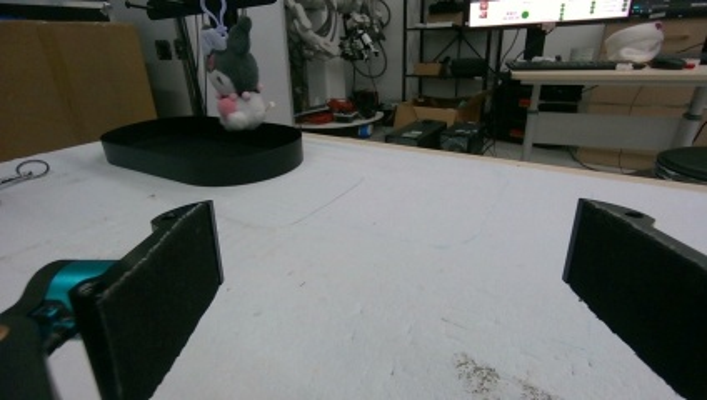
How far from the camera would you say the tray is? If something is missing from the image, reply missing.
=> About 49.8 cm.
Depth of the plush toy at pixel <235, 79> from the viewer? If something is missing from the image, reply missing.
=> About 43.6 cm.
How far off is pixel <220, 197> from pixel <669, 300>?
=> About 33.7 cm.
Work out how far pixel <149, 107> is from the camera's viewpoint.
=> About 183.4 cm.
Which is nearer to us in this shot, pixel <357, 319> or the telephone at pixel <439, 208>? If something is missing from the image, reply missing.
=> missing
